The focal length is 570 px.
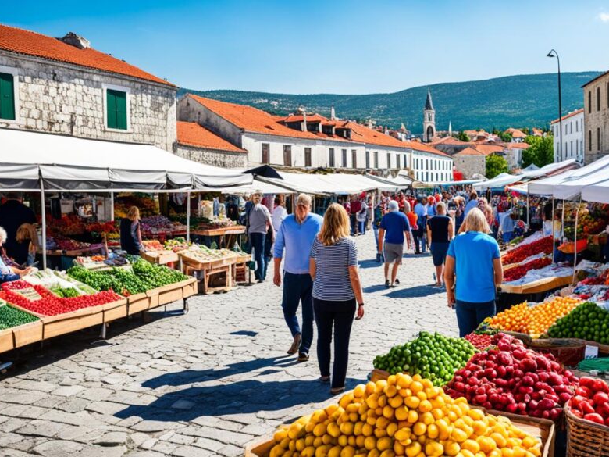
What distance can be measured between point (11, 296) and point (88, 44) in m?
20.6

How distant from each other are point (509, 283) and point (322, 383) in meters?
4.64

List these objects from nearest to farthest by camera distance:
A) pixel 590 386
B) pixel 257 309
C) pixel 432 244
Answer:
pixel 590 386 → pixel 257 309 → pixel 432 244

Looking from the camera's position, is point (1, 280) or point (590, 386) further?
point (1, 280)

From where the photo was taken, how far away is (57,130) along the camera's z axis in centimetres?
1961

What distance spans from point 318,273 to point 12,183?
212 inches

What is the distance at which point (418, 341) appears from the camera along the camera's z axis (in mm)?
5009

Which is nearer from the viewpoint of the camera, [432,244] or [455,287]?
[455,287]

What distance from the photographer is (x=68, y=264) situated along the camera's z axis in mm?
12098

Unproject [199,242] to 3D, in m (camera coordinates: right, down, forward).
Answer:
(-3.05, 0.41, 16.66)

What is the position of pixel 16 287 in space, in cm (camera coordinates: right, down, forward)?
(-397, 81, 788)

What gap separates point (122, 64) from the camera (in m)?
24.2

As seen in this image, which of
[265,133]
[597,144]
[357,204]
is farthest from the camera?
[597,144]

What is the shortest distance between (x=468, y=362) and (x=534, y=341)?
1379 mm

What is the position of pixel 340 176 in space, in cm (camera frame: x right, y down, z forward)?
(183, -259, 2889)

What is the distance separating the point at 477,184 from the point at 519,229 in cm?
552

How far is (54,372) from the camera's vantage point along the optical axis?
22.6 feet

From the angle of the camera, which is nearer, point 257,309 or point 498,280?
point 498,280

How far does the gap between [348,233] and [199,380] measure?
95.2 inches

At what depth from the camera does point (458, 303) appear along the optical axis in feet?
21.3

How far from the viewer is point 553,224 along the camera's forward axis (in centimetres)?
1237

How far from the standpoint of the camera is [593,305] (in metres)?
6.24

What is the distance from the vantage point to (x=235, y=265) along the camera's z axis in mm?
13484
